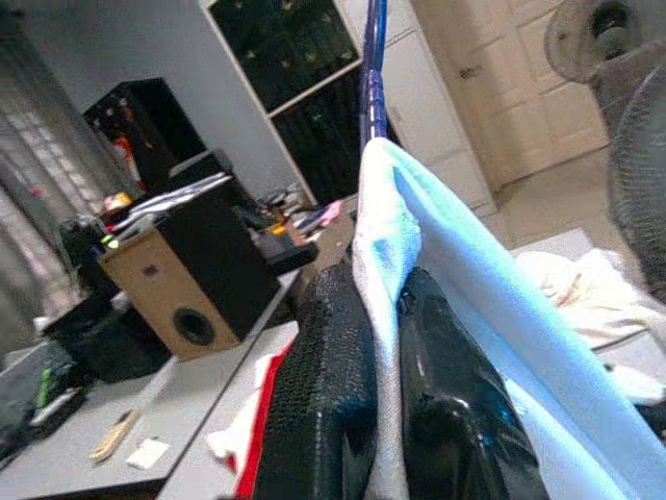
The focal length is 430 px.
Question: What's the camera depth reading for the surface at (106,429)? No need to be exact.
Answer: 94 cm.

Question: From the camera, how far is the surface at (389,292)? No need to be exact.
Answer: 7 cm.

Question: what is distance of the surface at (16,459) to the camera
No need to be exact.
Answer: 105 cm.

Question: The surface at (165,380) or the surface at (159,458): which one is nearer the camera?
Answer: The surface at (159,458).

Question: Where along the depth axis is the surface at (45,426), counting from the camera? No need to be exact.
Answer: 109 cm.

